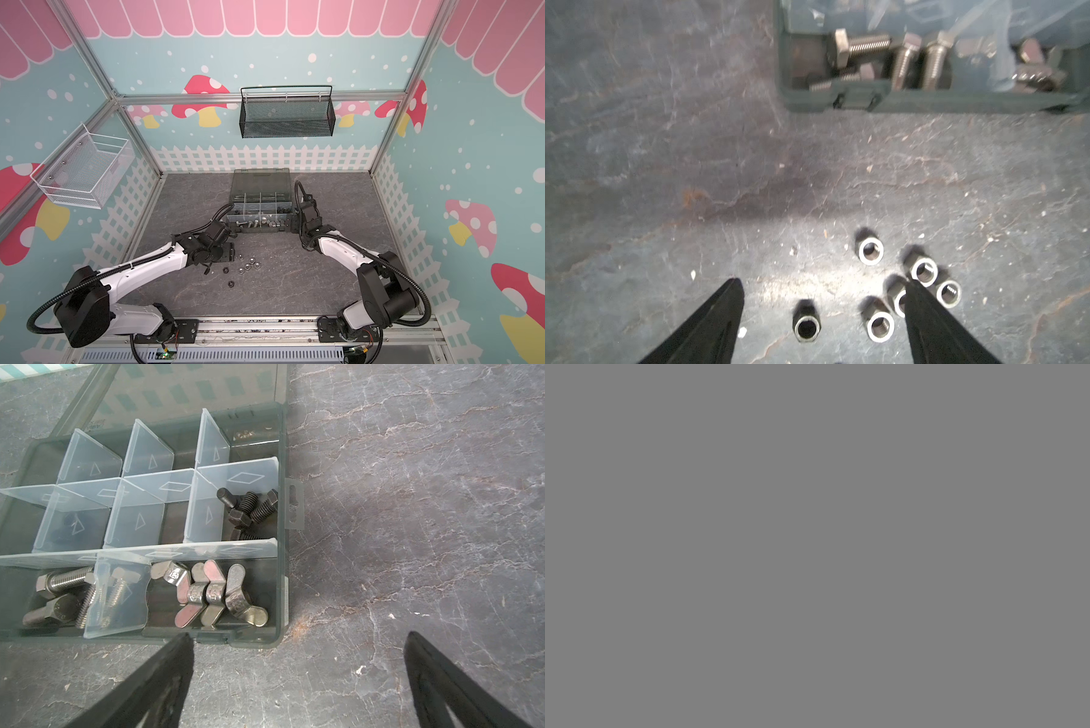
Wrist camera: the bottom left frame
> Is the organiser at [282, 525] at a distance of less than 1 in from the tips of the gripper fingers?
no
